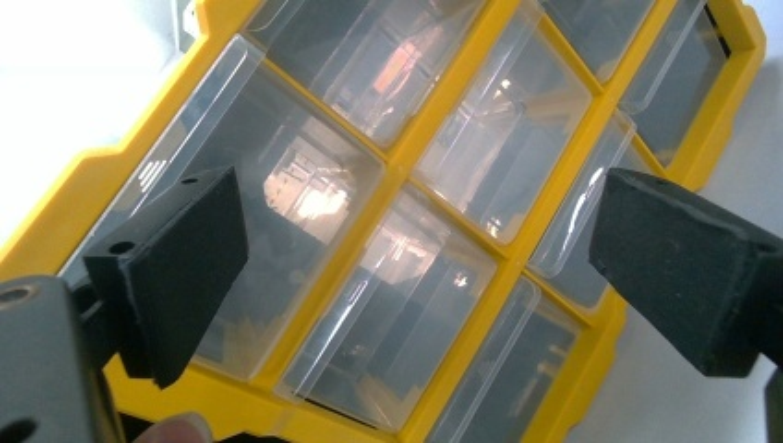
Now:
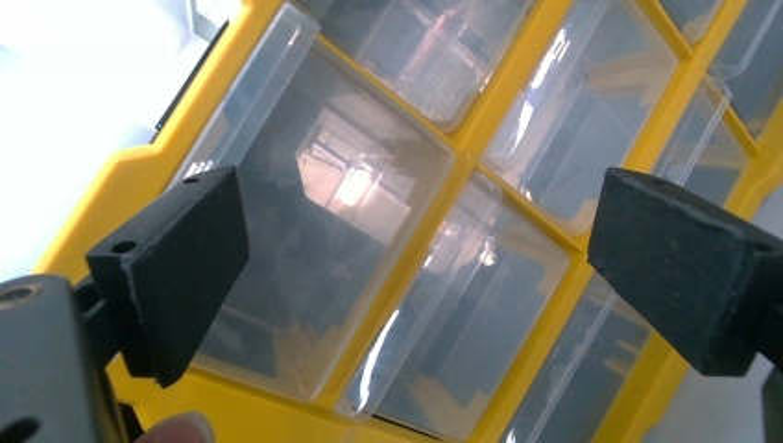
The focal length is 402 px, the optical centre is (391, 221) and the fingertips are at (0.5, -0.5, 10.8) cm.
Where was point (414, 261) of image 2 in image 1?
[349, 259]
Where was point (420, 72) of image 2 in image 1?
[362, 97]
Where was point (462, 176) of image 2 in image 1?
[394, 186]
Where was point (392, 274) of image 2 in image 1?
[327, 269]
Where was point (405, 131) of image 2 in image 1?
[349, 147]
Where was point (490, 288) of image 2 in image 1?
[425, 289]
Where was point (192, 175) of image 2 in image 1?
[148, 171]
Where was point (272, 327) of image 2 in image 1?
[225, 319]
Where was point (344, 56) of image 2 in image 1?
[294, 83]
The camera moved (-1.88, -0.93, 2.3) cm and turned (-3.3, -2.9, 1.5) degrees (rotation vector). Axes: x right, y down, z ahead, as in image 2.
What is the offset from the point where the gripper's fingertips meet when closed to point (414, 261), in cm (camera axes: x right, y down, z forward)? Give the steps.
Same point in image 1: (349, 259)
Lens distortion: small
With the camera's turn undone = (349, 259) rotated by (3.3, 2.9, -1.5) degrees = (370, 236)
Parallax in x = 370 - 414 = -44 px
Pixels from centre = 370 - 391 = -21 px
Depth = (focal length * move right - pixels from centre * move ahead) / parallax = (402 * (-1.88) - (-21) * 2.3) / (-44) = (-755.76 - (-48.3)) / (-44) = -707.46 / (-44) = 16.1 cm
Right of the camera = (x - centre x) * depth / focal length = (414 - 391) * 16.1 / 402 = 0.9 cm
Down from the camera = (y - centre y) * depth / focal length = (261 - 221) * 16.1 / 402 = 1.6 cm
Offset = (right, down, depth) - fingertips = (0.9, 1.6, 16.1) - (0.5, -0.5, 10.8) = (0.4, 2.1, 5.3) cm
Between the fingers? no
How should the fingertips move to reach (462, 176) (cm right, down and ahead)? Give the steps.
Same point in image 1: (394, 186)
Lens distortion: small
With the camera's turn undone = (394, 186) rotated by (3.3, 2.9, -1.5) degrees = (413, 162)
Parallax in x = 413 - 462 = -49 px
Pixels from centre = 413 - 391 = 22 px
Depth = (focal length * move right - pixels from centre * move ahead) / parallax = (402 * (-1.88) - 22 * 2.3) / (-49) = (-755.76 - 50.6) / (-49) = -806.36 / (-49) = 16.5 cm
Right of the camera = (x - centre x) * depth / focal length = (462 - 391) * 16.5 / 402 = 2.9 cm
Down from the camera = (y - centre y) * depth / focal length = (176 - 221) * 16.5 / 402 = -1.8 cm
Offset = (right, down, depth) - fingertips = (2.9, -1.8, 16.5) - (0.5, -0.5, 10.8) = (2.4, -1.3, 5.7) cm
Between the fingers? no
